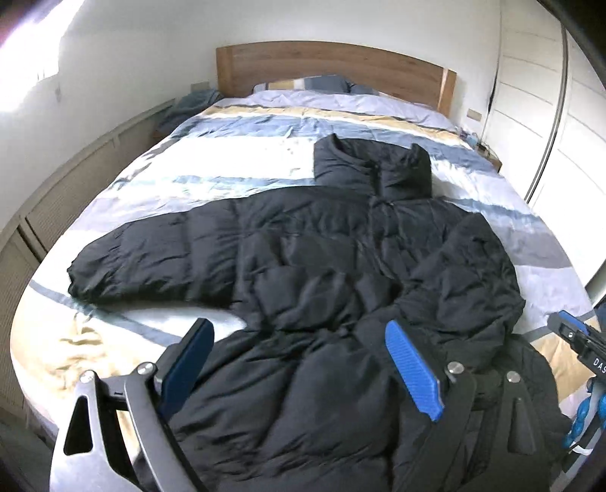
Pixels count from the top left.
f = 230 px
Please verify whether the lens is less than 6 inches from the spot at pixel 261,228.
no
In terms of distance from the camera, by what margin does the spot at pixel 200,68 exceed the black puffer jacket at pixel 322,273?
37.4 inches
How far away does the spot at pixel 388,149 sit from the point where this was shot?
22.8 inches
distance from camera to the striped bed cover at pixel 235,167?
23.6 inches
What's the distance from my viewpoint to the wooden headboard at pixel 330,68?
49.6 inches
